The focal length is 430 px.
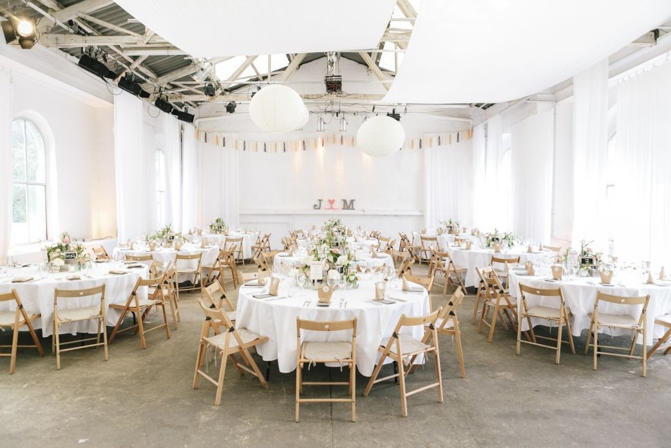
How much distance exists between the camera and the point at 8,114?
6.48 meters

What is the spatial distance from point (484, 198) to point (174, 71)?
341 inches

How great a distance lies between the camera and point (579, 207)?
7445 mm

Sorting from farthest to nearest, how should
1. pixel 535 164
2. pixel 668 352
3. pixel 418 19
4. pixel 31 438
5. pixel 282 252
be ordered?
1. pixel 535 164
2. pixel 282 252
3. pixel 668 352
4. pixel 418 19
5. pixel 31 438

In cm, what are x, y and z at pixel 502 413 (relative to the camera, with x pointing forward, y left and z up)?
(346, -136, -154)

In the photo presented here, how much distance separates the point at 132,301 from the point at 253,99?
3.01m

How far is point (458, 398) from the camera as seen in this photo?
147 inches

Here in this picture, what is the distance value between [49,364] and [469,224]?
11.5 metres

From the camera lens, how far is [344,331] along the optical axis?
3.79 meters

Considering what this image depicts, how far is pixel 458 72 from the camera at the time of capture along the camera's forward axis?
18.1ft

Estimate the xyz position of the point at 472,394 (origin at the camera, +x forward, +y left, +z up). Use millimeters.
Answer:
(3799, -1227, -1523)

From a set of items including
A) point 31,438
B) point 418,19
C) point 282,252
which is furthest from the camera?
point 282,252

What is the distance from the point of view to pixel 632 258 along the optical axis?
6500 millimetres

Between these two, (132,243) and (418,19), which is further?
(132,243)

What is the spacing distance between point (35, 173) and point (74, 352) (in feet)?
16.3

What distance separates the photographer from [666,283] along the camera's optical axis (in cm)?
473

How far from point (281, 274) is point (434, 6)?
3.15 meters

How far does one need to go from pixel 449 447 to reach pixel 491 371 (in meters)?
1.53

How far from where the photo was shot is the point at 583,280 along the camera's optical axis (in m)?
4.99

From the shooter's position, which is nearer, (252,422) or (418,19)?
(252,422)

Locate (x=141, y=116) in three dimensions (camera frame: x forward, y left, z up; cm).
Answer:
(974, 443, 245)

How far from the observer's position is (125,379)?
13.5 feet

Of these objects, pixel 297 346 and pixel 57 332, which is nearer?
pixel 297 346
